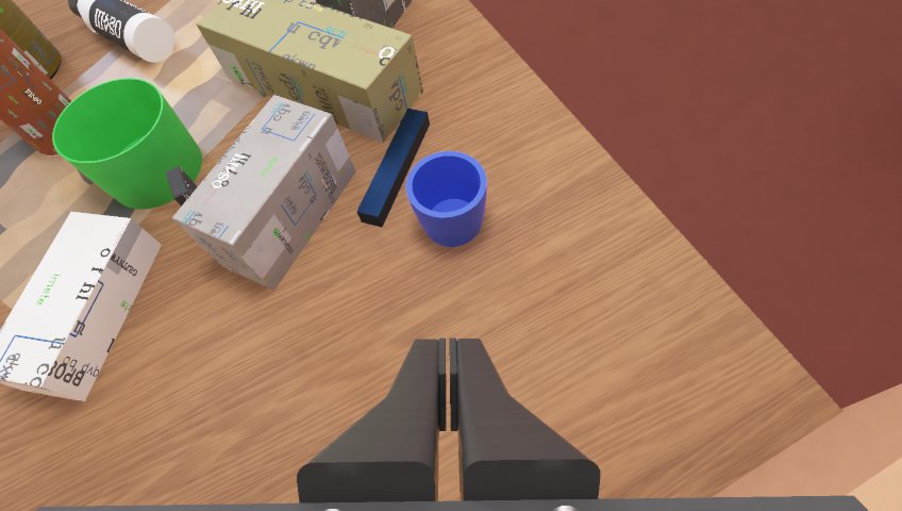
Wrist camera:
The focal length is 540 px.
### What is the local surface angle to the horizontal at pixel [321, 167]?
90 deg

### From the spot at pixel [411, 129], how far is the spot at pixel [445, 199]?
7.2 centimeters

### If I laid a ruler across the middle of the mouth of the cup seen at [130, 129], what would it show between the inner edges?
8.6 centimeters

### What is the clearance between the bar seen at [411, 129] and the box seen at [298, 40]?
0.8 centimeters

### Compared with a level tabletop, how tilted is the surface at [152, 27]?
90 deg

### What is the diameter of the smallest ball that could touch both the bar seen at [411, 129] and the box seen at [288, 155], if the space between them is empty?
2.5 centimeters

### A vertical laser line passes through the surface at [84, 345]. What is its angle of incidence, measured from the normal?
90 deg

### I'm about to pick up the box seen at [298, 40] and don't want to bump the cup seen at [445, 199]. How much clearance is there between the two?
7.5 centimeters

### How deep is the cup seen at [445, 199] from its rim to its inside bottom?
4.8 centimeters

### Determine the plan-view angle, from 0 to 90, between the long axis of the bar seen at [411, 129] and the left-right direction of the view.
71 deg

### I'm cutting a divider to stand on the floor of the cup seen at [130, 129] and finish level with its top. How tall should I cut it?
6.0 centimeters

